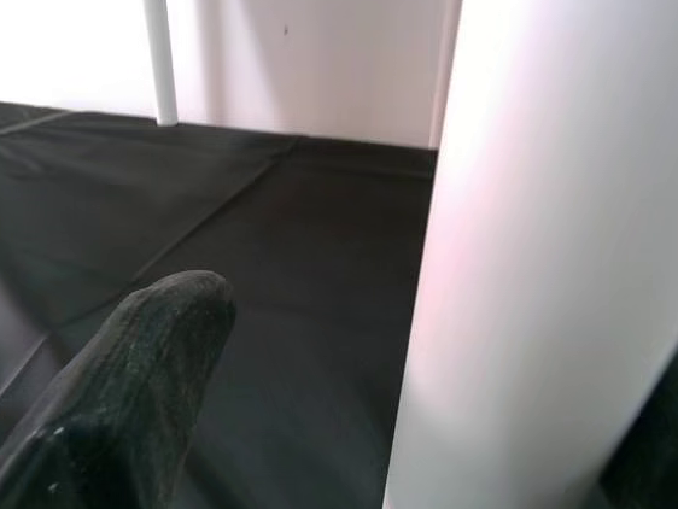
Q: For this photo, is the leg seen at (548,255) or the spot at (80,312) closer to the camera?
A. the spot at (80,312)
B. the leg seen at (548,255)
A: B.
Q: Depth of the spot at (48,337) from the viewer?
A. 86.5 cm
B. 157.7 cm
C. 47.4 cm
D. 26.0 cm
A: D.
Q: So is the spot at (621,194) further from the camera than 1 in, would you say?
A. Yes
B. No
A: A.
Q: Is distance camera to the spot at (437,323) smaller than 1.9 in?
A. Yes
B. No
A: B.
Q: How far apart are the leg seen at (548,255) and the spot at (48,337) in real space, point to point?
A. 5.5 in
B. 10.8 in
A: B.
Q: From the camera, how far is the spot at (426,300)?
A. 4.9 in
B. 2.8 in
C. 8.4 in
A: B.
